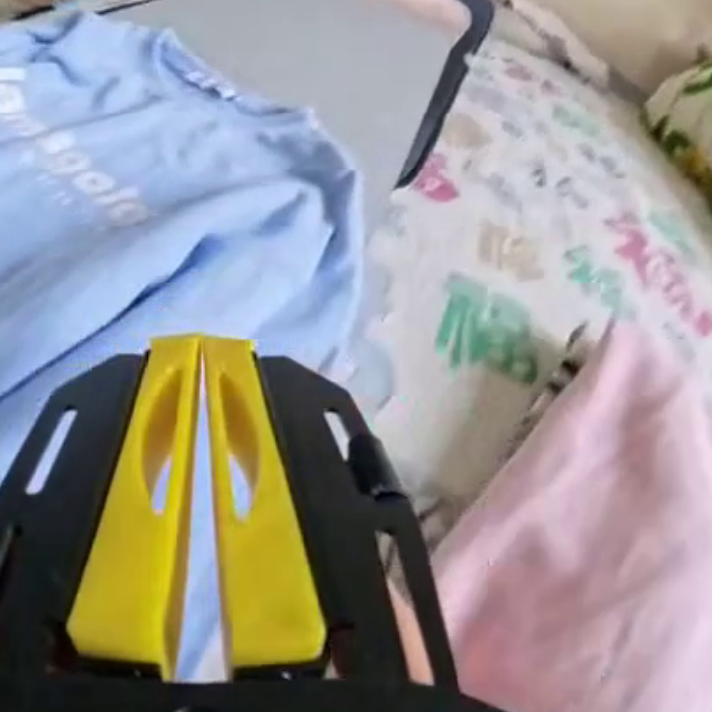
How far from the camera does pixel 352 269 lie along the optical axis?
0.35m

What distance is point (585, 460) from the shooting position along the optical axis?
283 mm

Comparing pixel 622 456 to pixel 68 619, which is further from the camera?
pixel 622 456

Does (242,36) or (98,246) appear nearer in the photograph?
(98,246)

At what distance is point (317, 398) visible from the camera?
10.1cm

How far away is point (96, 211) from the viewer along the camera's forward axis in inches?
11.36

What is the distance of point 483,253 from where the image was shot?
469mm

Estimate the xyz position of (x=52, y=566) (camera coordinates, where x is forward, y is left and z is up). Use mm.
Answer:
(58, 42, -31)

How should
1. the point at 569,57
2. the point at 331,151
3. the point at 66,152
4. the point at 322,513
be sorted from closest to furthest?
the point at 322,513, the point at 66,152, the point at 331,151, the point at 569,57

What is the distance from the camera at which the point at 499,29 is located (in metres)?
1.27

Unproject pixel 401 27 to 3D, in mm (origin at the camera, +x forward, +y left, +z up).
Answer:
(941, -136, 683)

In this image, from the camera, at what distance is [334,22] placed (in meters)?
0.79

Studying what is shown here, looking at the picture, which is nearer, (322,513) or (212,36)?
(322,513)

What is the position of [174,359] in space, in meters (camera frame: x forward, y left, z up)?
(0.104, 0.040, -0.001)

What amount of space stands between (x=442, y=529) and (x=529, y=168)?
1.846 ft

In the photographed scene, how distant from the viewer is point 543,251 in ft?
1.72

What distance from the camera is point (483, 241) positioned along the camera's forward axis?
0.48 meters

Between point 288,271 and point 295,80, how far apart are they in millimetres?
359

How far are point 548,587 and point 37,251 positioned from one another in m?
0.33

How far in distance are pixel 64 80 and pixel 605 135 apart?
109.5 centimetres

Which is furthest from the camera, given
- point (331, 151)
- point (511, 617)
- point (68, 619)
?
point (331, 151)

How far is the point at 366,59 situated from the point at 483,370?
1.874ft

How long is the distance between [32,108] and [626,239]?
73.2cm
